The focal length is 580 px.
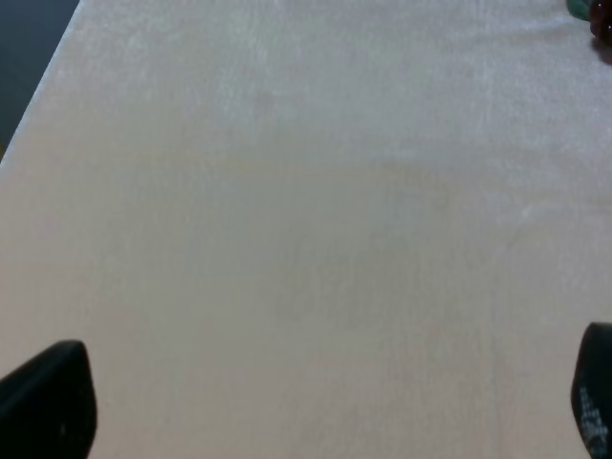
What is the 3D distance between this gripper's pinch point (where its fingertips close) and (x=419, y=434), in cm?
20.8

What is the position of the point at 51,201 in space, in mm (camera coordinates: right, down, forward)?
(-173, -21, 389)

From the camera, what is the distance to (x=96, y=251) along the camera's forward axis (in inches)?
14.45

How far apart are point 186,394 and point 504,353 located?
18.2 cm

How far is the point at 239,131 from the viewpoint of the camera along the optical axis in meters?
0.432

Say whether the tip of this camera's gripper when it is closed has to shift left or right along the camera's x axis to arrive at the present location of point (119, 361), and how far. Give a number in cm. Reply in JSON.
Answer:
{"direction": "left", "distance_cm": 3.9}

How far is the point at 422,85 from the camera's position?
0.471m

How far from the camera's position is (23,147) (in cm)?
41.4

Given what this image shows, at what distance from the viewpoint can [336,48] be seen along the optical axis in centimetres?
49.2

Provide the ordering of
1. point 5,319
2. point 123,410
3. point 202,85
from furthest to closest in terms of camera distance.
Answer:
point 202,85
point 5,319
point 123,410

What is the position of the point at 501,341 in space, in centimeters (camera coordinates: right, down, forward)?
(11.3, 6.5, 34.6)

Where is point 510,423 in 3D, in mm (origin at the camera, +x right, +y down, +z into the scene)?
(106, 101, 312)

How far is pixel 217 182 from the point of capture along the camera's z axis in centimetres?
40.4

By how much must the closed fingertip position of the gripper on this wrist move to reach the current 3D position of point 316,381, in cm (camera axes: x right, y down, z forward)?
(0.0, 5.3, 20.1)

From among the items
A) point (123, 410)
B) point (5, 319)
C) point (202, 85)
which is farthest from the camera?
point (202, 85)

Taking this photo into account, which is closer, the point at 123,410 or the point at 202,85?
the point at 123,410

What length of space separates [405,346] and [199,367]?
0.391 ft

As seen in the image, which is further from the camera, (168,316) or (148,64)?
(148,64)

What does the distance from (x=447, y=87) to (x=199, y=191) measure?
219 mm

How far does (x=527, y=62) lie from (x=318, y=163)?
214 mm

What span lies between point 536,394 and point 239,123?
36.0 centimetres

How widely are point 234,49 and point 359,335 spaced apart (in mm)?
270

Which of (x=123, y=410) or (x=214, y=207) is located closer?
(x=123, y=410)

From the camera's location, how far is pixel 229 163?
41.4 cm

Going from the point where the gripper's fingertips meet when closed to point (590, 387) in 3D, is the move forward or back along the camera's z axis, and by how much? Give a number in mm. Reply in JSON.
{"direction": "back", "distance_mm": 28}

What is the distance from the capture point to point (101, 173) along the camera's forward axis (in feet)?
1.321

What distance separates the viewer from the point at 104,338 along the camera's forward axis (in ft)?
1.098
